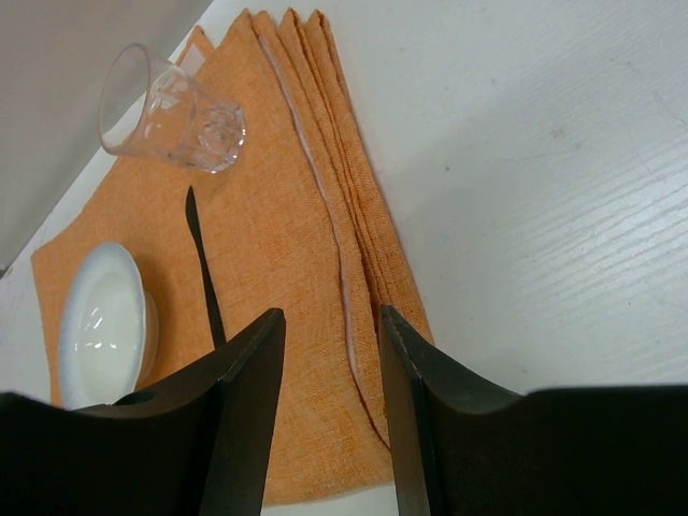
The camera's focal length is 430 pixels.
1. How much farther off is the spot at (47, 92) than the spot at (672, 314)? Report lengths in cm. Leave out the unit.
32.6
2. Say the depth of the spot at (44, 224). Report lengths in cm. Leave out the unit.
65.7
3. which is nearer, the spot at (183, 289) or the spot at (200, 127)
spot at (200, 127)
4. What's the length of the vector from the spot at (633, 356) to the spot at (672, 314)? Report lengths in cm. Leave out the unit.
2.3
5. Is the camera closer to the spot at (633, 356) than to the spot at (296, 221)?
Yes.
6. Say how far the spot at (44, 224) is from the spot at (183, 289). Report lengths in cm. Leave out the unit.
43.5
